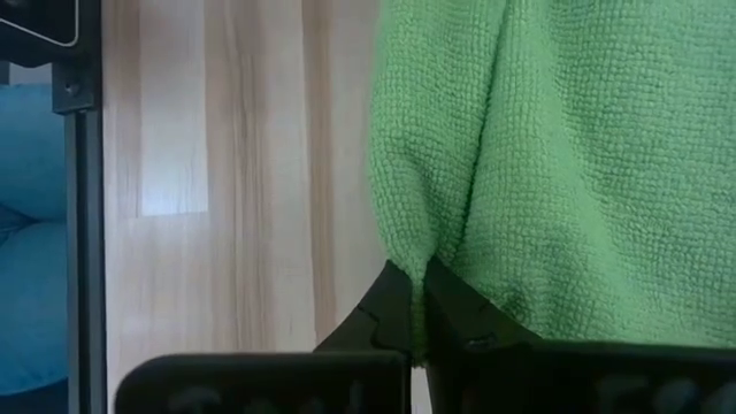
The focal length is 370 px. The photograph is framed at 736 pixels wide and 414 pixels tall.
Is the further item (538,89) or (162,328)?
(162,328)

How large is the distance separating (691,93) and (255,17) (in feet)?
0.47

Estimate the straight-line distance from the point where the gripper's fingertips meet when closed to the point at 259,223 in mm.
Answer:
61

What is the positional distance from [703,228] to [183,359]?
119 mm

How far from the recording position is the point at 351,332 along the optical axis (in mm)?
63

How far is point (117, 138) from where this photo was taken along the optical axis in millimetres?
158

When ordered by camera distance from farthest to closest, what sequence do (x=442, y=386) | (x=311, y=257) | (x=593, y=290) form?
(x=311, y=257) → (x=593, y=290) → (x=442, y=386)

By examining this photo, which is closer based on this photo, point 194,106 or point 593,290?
point 593,290

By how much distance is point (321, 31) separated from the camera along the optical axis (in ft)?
0.44

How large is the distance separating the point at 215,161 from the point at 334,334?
105 mm

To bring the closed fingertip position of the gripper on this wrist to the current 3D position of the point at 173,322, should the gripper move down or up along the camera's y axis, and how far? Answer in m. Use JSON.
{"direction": "down", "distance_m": 0.026}

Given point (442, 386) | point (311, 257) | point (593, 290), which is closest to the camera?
point (442, 386)

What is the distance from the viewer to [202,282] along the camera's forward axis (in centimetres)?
14.4

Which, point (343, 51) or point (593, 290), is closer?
point (593, 290)

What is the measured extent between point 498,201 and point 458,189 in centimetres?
1.1

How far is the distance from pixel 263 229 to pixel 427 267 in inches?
2.69

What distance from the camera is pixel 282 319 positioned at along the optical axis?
0.13 metres

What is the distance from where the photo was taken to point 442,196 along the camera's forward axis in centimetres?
9.9

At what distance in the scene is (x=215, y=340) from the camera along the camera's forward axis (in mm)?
141

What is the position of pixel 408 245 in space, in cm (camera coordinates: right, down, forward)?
(1.0, 0.9, 9.4)

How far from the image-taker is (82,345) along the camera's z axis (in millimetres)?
158

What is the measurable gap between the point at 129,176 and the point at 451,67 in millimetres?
138

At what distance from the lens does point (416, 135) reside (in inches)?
3.77

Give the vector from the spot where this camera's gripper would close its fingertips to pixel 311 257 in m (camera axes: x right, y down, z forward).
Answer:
(-0.032, -0.002, 0.023)

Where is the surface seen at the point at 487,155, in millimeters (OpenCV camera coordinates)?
(31, -14, 100)

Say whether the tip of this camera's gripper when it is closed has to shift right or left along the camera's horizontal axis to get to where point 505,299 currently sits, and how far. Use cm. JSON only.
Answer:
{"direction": "right", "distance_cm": 2.5}

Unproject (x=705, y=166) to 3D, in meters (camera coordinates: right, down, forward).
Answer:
(0.087, -0.011, 0.095)
